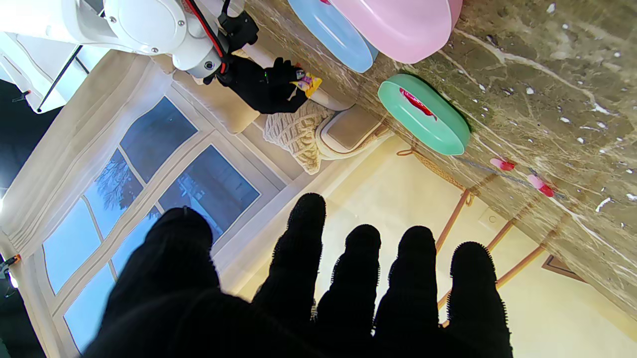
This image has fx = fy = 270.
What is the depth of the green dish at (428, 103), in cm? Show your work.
Actual size ≈ 12.1 cm
Edges: (387, 79), (465, 150)
Size in the image = √((465 − 387)² + (150 − 79)²) = 105 px
Distance = focal length × actual size / size in the image = 270 × 12.1 / 105 = 31.1 cm
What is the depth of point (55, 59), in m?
1.335
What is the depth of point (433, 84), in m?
0.287
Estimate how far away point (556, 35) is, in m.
0.140
